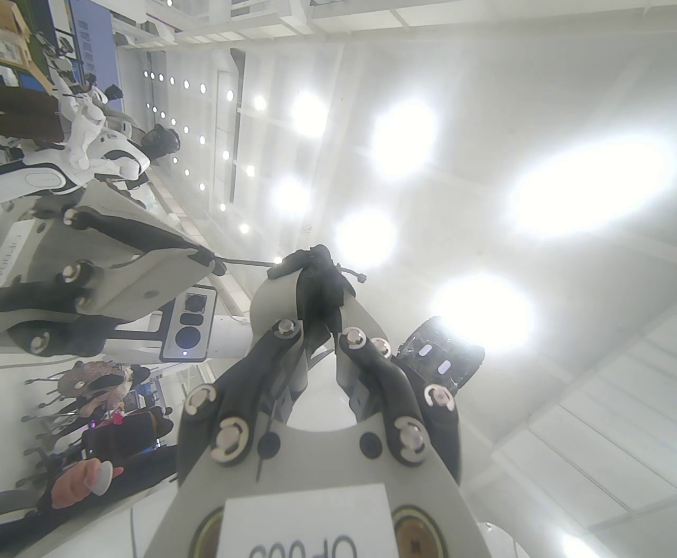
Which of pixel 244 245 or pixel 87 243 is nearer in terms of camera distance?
pixel 87 243

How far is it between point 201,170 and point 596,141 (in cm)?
761.8

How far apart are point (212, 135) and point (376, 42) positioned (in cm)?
418.1

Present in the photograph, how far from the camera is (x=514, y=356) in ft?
12.743

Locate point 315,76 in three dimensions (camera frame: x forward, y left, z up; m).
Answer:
(4.495, 0.192, 3.833)

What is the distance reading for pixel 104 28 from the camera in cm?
392.4

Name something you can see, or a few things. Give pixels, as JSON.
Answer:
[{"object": "zip tie", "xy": [249, 260]}]

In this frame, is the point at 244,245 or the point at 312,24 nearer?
the point at 312,24

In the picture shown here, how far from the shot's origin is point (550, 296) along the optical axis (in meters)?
3.460

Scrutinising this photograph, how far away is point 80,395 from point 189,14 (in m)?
7.309

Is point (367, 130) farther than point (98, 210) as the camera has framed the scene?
Yes

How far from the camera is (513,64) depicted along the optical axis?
313.3 cm

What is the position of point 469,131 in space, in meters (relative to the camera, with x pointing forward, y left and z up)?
(3.462, -2.113, 2.137)

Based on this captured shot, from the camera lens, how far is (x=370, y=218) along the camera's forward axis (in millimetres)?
4464

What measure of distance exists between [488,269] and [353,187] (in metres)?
2.703

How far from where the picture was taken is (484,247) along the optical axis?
3.666m

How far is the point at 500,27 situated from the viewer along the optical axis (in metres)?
3.172

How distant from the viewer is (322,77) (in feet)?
14.552
